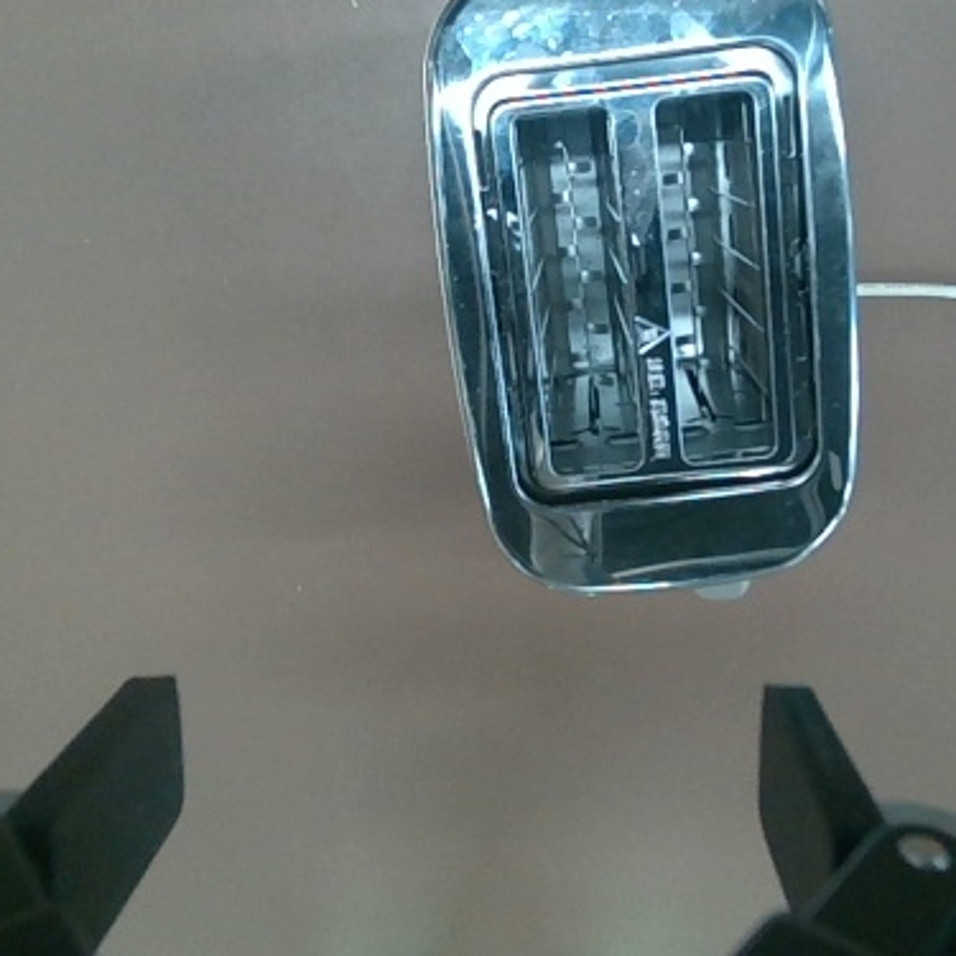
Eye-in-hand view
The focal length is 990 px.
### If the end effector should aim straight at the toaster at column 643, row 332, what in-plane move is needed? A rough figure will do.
Right: 2 in / up: 2 in.

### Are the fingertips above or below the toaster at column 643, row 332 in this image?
Below.

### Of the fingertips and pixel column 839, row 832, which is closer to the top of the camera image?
The fingertips.

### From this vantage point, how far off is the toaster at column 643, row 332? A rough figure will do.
15 in.

